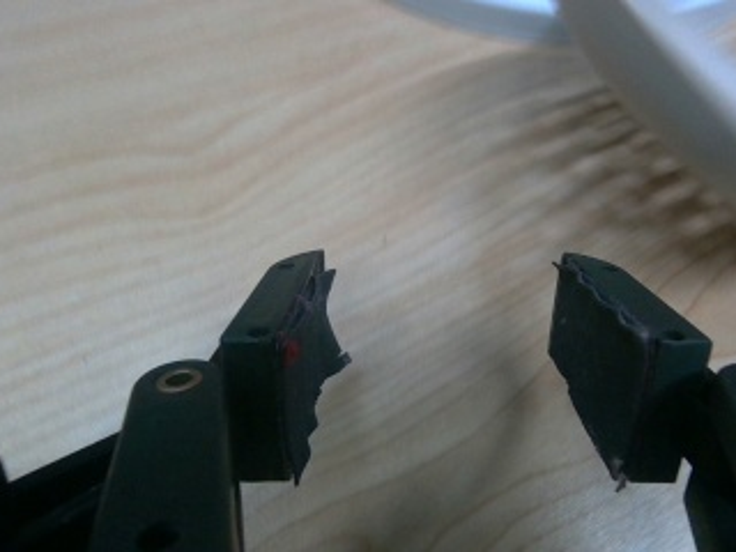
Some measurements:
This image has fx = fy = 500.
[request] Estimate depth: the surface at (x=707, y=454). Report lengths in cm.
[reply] 6.5 centimetres from the camera.
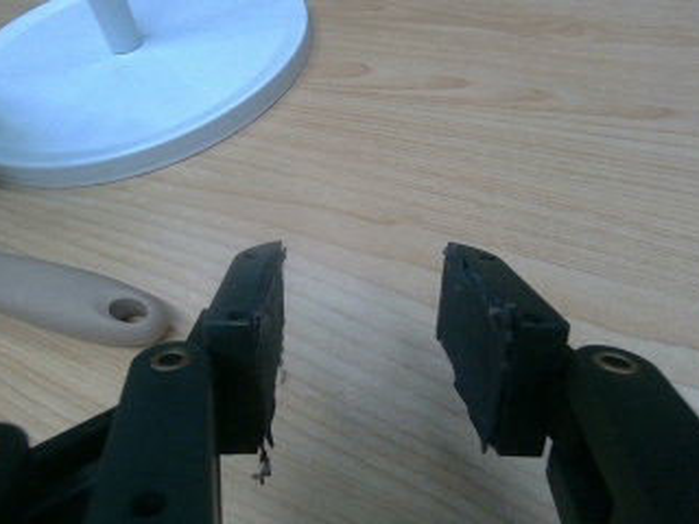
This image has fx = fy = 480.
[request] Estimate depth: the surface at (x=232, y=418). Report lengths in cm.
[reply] 7.7 centimetres from the camera.
